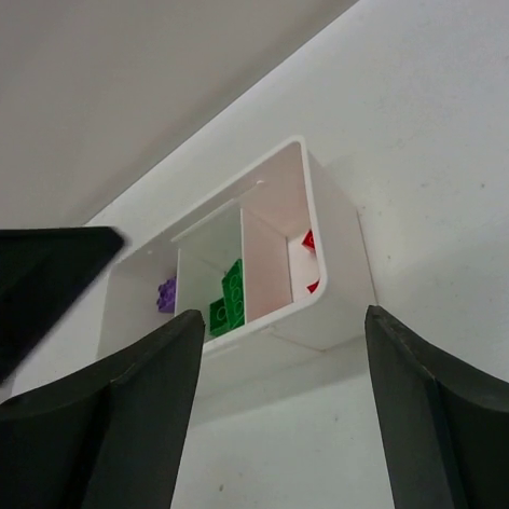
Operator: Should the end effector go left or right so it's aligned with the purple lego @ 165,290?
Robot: left
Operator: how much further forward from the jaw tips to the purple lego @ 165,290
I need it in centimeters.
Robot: 18.5
